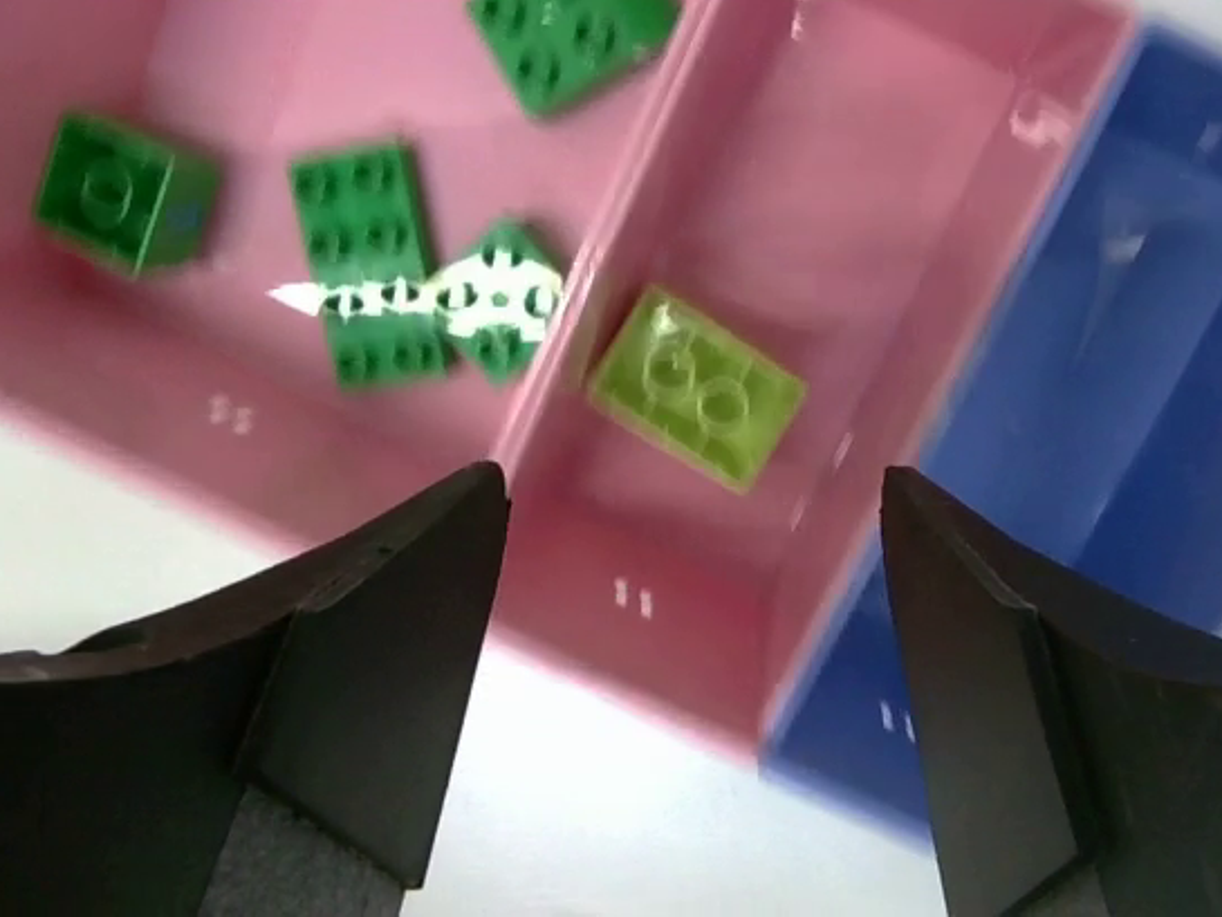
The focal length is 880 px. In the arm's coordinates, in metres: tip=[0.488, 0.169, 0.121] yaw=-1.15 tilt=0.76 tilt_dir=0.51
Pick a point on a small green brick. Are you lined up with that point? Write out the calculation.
Small green brick: pixel (691, 388)
Spot straight below the gripper: (728, 416)
Offset right in the picture ≈ -0.009 m
Offset up in the picture ≈ 0.006 m
Picture right, in the arm's axes = (cos(yaw), sin(yaw)) = (cos(-1.15), sin(-1.15)) = (0.408, -0.913)
Picture up, in the arm's axes = (-sin(yaw), cos(yaw)) = (0.913, 0.408)
Move = offset right · picture right + offset up · picture up = -0.009 · (0.408, -0.913) + 0.006 · (0.913, 0.408) = (0.002, 0.011) m
Goal = tip + move = (0.488, 0.169) + (0.002, 0.011) = (0.490, 0.180) m
Distance to move = √(0.002² + 0.011²) = 0.011 m
Lined up (within 0.02 m)? 0.011 < 0.02, so yes
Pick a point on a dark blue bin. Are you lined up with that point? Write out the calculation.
Dark blue bin: pixel (1200, 339)
Spot straight below the gripper: (728, 416)
Offset right in the picture ≈ 0.124 m
Offset up in the picture ≈ 0.019 m
Picture right, in the arm's axes = (cos(yaw), sin(yaw)) = (cos(-1.15), sin(-1.15)) = (0.408, -0.913)
Picture up, in the arm's axes = (-sin(yaw), cos(yaw)) = (0.913, 0.408)
Move = offset right · picture right + offset up · picture up = 0.124 · (0.408, -0.913) + 0.019 · (0.913, 0.408) = (0.068, -0.105) m
Goal = tip + move = (0.488, 0.169) + (0.068, -0.105) = (0.556, 0.064) m
Distance to move = √(0.068² + (-0.105)²) = 0.125 m
Lined up (within 0.02 m)? 0.125 ≥ 0.02, so no
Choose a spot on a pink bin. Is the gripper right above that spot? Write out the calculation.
Pink bin: pixel (835, 160)
Spot straight below the gripper: (728, 416)
Offset right in the picture ≈ 0.026 m
Offset up in the picture ≈ 0.065 m
Picture right, in the arm's axes = (cos(yaw), sin(yaw)) = (cos(-1.15), sin(-1.15)) = (0.408, -0.913)
Picture up, in the arm's axes = (-sin(yaw), cos(yaw)) = (0.913, 0.408)
Move = offset right · picture right + offset up · picture up = 0.026 · (0.408, -0.913) + 0.065 · (0.913, 0.408) = (0.070, 0.003) m
Goal = tip + move = (0.488, 0.169) + (0.070, 0.003) = (0.558, 0.172) m
Distance to move = √(0.070² + 0.003²) = 0.070 m
Lined up (within 0.02 m)? 0.070 ≥ 0.02, so no
